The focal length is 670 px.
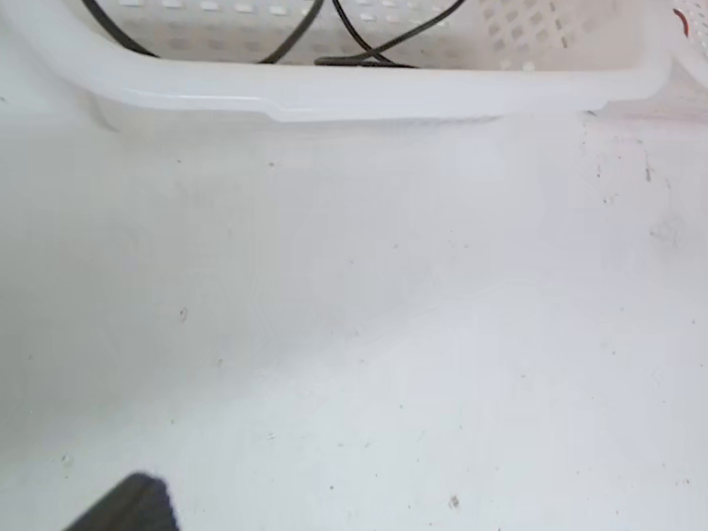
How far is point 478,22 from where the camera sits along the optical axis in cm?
36.4

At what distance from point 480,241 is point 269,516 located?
0.483 ft

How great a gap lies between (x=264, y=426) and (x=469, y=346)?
98 millimetres

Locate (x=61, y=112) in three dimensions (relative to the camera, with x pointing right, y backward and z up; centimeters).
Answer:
(-10.8, -27.9, 5.7)

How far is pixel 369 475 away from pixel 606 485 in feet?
0.41

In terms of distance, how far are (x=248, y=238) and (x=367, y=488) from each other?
0.10 metres

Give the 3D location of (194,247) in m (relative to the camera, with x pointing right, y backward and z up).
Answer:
(-0.059, -0.284, 0.009)

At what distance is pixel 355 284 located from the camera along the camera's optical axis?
30.6cm

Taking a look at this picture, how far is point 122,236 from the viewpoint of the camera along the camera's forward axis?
0.28 metres

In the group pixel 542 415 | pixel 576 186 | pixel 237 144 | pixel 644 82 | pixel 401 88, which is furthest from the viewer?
pixel 576 186

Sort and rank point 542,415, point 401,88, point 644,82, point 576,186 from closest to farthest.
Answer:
point 401,88 → point 644,82 → point 542,415 → point 576,186

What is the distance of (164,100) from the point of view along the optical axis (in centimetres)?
18.0

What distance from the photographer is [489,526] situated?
0.30 meters

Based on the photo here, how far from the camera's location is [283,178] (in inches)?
12.06

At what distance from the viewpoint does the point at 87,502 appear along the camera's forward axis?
0.824 feet

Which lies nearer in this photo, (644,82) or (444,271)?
(644,82)

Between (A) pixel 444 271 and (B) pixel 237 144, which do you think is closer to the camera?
(B) pixel 237 144

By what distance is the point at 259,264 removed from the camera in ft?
0.96

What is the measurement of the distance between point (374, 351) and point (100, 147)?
0.13 metres

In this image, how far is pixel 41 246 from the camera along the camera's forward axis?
265 mm

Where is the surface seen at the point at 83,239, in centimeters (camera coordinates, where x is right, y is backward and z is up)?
(-9.4, -27.1, 1.2)

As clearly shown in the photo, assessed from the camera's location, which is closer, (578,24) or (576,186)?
(578,24)
